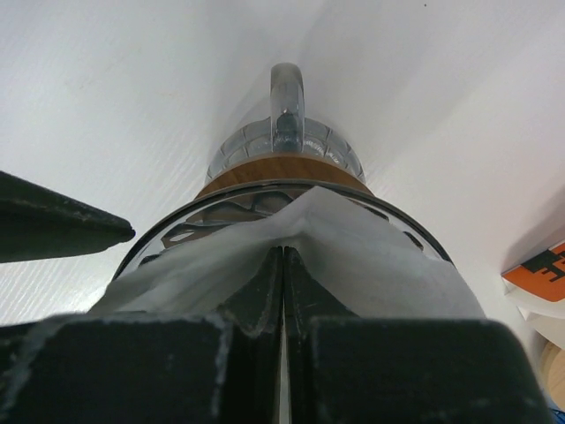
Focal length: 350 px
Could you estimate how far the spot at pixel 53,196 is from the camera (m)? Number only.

0.078

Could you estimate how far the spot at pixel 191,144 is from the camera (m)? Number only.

0.240

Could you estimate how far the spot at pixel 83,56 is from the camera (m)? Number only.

0.219

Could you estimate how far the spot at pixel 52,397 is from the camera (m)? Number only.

0.029

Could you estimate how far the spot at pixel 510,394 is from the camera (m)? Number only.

0.029

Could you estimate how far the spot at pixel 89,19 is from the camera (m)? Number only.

0.212

